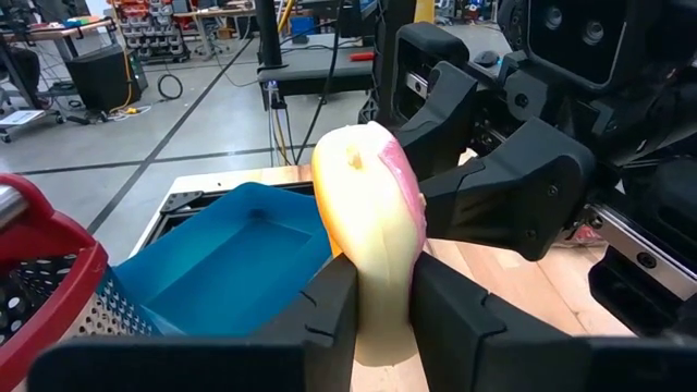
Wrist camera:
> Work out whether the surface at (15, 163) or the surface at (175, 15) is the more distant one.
The surface at (175, 15)
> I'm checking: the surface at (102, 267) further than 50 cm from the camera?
No
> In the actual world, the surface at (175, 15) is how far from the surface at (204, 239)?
About 530.6 cm
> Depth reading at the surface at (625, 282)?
About 13.6 cm
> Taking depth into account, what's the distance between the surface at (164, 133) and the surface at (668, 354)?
About 365.5 cm
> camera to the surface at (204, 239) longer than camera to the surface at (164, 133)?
No
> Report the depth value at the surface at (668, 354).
About 3.4 cm
